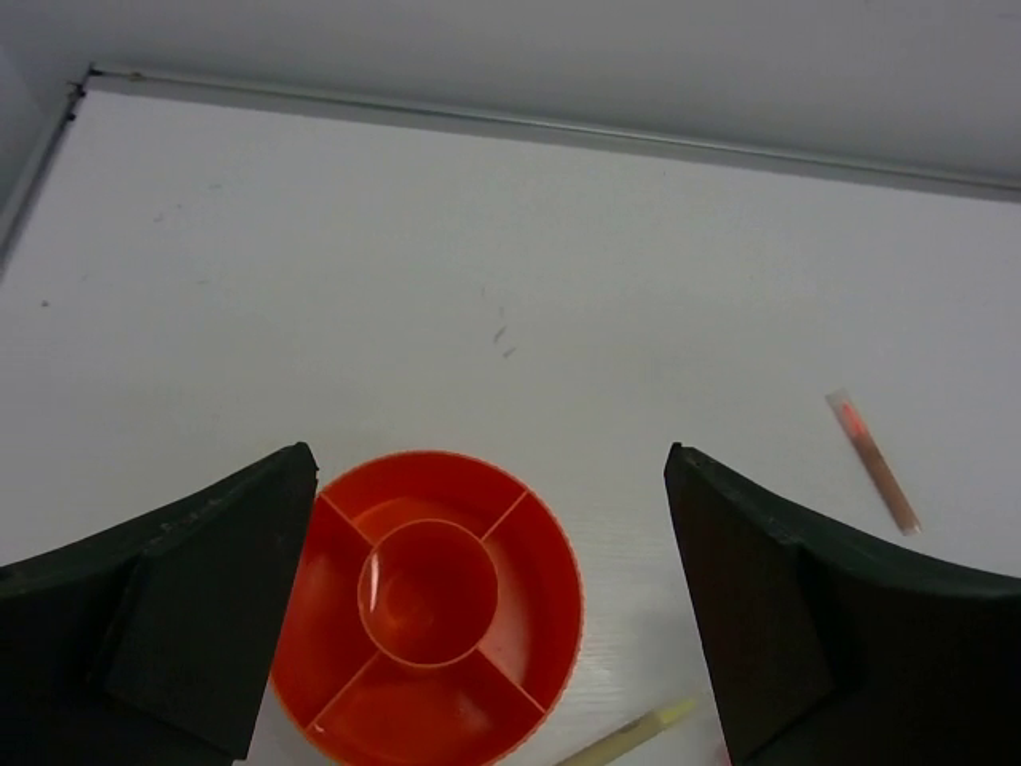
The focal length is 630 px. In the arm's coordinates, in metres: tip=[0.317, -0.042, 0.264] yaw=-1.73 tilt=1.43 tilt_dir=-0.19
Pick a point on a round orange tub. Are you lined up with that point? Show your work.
Round orange tub: pixel (431, 637)
Spot straight below the gripper: (432, 634)
Gap right in the picture ≈ -0.001 m
Gap up in the picture ≈ -0.002 m
Picture right, in the arm's axes = (cos(yaw), sin(yaw)) = (cos(-1.73), sin(-1.73)) = (-0.159, -0.987)
Picture up, in the arm's axes = (-sin(yaw), cos(yaw)) = (0.987, -0.159)
Move = gap right · picture right + gap up · picture up = -0.001 · (-0.159, -0.987) + (-0.002) · (0.987, -0.159) = (-0.002, 0.001) m
New position = tip + move = (0.317, -0.042) + (-0.002, 0.001) = (0.315, -0.041) m
Distance to move = √((-0.002)² + 0.001²) = 0.002 m
Lined up (within 0.02 m)? 0.002 < 0.02, so yes
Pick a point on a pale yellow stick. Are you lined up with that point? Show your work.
Pale yellow stick: pixel (635, 733)
Spot straight below the gripper: (432, 634)
Gap right in the picture ≈ 0.121 m
Gap up in the picture ≈ -0.046 m
Picture right, in the arm's axes = (cos(yaw), sin(yaw)) = (cos(-1.73), sin(-1.73)) = (-0.159, -0.987)
Picture up, in the arm's axes = (-sin(yaw), cos(yaw)) = (0.987, -0.159)
Move = gap right · picture right + gap up · picture up = 0.121 · (-0.159, -0.987) + (-0.046) · (0.987, -0.159) = (-0.065, -0.112) m
New position = tip + move = (0.317, -0.042) + (-0.065, -0.112) = (0.252, -0.154) m
Distance to move = √((-0.065)² + (-0.112)²) = 0.129 m
Lined up (within 0.02 m)? 0.129 ≥ 0.02, so no
